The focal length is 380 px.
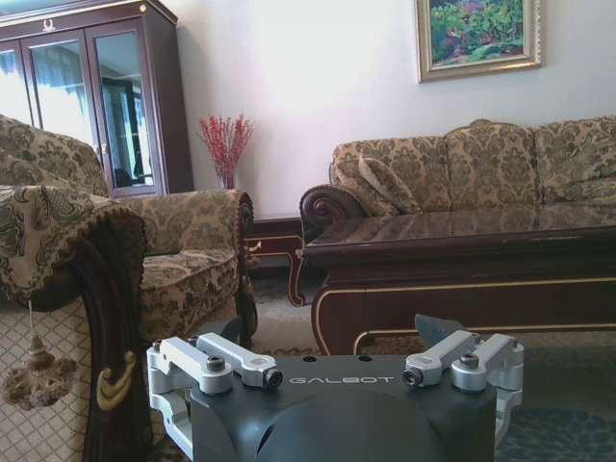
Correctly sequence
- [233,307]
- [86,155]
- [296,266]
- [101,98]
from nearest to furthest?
1. [233,307]
2. [86,155]
3. [296,266]
4. [101,98]

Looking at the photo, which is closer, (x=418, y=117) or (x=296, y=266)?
(x=296, y=266)

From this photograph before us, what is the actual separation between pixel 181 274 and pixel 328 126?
2.044 metres

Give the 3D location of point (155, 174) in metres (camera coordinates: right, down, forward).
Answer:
(-1.059, -0.432, 2.622)

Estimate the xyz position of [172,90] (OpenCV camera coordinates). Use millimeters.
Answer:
(-984, -1062, 2742)

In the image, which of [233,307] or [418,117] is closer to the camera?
[233,307]

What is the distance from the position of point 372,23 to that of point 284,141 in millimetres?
1026

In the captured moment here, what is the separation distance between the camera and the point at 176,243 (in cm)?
145.6

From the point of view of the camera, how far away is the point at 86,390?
0.720 meters

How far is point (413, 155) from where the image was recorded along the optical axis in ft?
7.893

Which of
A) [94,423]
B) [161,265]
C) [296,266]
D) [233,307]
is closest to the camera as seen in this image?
[94,423]

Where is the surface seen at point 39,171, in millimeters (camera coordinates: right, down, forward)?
(-870, -212, 1220)

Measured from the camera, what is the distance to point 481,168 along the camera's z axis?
7.676ft

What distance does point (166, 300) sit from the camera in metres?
0.919

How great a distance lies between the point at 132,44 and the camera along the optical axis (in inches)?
99.97

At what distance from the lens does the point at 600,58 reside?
2429 millimetres

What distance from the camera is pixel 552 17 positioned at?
2451 mm

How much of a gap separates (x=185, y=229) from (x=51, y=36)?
218.9 cm

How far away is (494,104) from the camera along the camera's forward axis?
8.432ft

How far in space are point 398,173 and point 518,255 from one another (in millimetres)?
1744

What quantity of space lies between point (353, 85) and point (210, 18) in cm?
120.3

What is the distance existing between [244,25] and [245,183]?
116.5 cm
